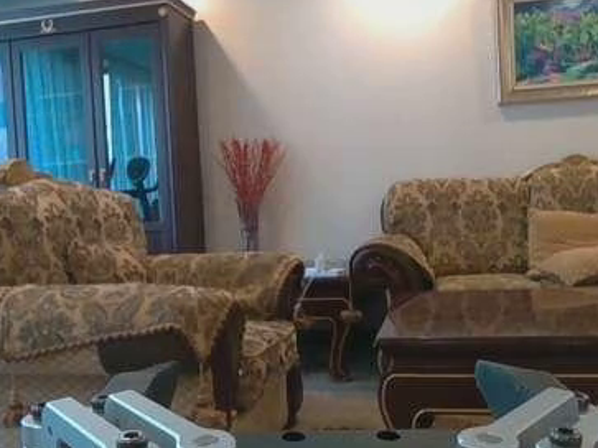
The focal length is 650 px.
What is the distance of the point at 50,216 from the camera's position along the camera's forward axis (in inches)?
79.95

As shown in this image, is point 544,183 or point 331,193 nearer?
point 544,183

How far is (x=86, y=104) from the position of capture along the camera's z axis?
3.783m

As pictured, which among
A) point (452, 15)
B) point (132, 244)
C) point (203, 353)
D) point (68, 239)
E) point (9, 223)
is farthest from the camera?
point (452, 15)

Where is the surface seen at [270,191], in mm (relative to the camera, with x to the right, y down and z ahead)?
(-167, -192, 3962)

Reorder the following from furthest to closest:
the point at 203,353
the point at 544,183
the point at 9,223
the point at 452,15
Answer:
1. the point at 452,15
2. the point at 544,183
3. the point at 9,223
4. the point at 203,353

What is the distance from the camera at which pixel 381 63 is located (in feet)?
12.513

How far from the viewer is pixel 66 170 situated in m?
3.794

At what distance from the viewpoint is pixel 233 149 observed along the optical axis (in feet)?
12.376

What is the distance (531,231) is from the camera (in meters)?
3.303

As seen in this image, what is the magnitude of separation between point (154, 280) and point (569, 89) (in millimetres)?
2506

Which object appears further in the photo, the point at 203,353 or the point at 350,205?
the point at 350,205

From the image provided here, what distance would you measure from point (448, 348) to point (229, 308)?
1.841ft

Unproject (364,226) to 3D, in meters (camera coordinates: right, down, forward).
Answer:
(0.390, 0.017, 3.833)

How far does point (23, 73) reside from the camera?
3904 mm

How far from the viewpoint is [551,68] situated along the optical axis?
361.2 centimetres

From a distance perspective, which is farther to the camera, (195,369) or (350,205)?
(350,205)

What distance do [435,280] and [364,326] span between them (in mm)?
448

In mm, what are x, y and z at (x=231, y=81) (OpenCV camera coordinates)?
(-413, -875, 4006)

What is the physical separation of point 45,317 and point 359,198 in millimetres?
2496

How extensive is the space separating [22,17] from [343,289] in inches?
98.58

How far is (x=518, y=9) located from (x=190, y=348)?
2985mm

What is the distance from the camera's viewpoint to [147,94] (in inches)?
146.69
